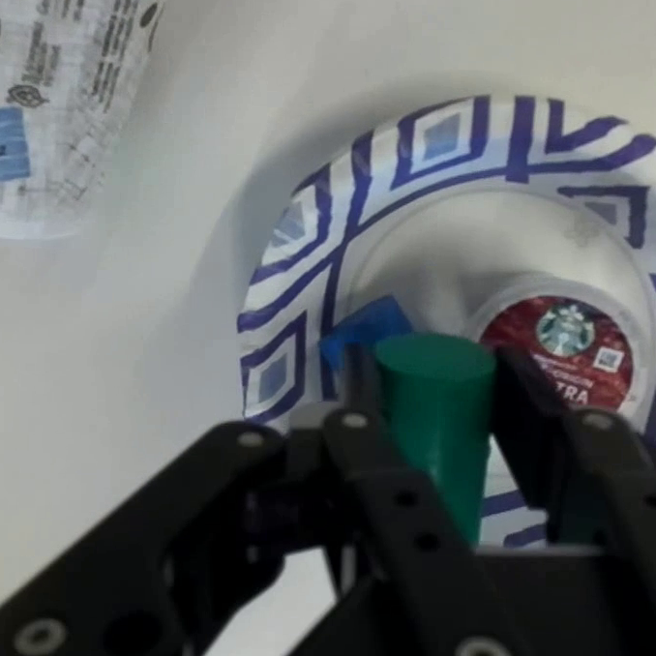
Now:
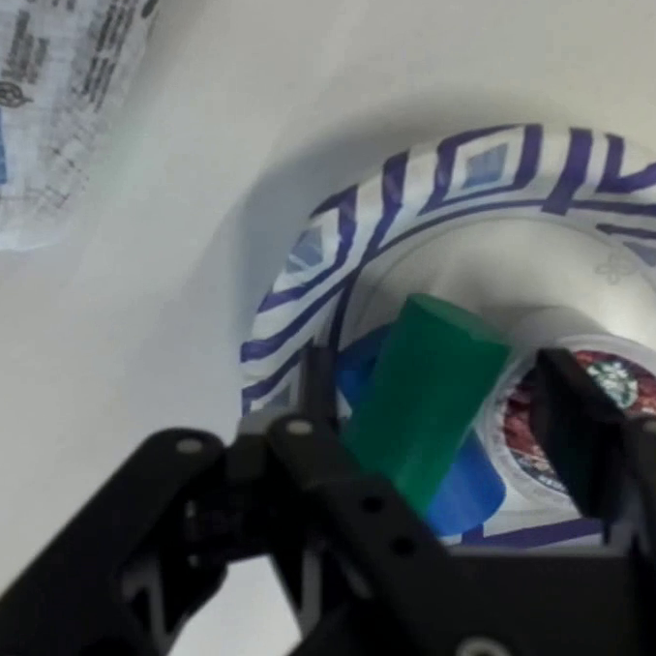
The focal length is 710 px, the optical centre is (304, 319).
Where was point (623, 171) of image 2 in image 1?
[565, 131]
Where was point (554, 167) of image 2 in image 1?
[503, 133]
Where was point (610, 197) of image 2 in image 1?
[558, 157]
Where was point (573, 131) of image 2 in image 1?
[517, 98]
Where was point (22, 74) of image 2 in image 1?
[39, 77]
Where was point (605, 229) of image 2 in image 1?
[565, 192]
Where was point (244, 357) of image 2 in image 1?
[240, 327]
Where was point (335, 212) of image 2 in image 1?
[312, 188]
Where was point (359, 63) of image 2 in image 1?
[336, 62]
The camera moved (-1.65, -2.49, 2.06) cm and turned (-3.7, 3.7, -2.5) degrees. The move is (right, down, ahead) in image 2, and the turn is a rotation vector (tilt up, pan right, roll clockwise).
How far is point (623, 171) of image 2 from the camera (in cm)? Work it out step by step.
In image 1: (565, 131)
Lens distortion: small
Corrected for the turn = (565, 131) rotated by (3.7, -3.7, 2.5) degrees = (527, 96)
Parallax in x = 527 − 623 = -96 px
Pixels from centre = 527 − 304 = 223 px
Depth = (focal length × move right − pixels from centre × move ahead) ÷ parallax = (710 × (-1.65) − 223 × 2.06) ÷ (-96) = (-1171.5 − 459.38) ÷ (-96) = -1630.88 ÷ (-96) = 17.0 cm
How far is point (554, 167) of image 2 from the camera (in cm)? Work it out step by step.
In image 1: (503, 133)
Lens distortion: small
Corrected for the turn = (503, 133) rotated by (3.7, -3.7, 2.5) degrees = (466, 95)
Parallax in x = 466 − 554 = -88 px
Pixels from centre = 466 − 304 = 162 px
Depth = (focal length × move right − pixels from centre × move ahead) ÷ parallax = (710 × (-1.65) − 162 × 2.06) ÷ (-88) = (-1171.5 − 333.72) ÷ (-88) = -1505.22 ÷ (-88) = 17.1 cm
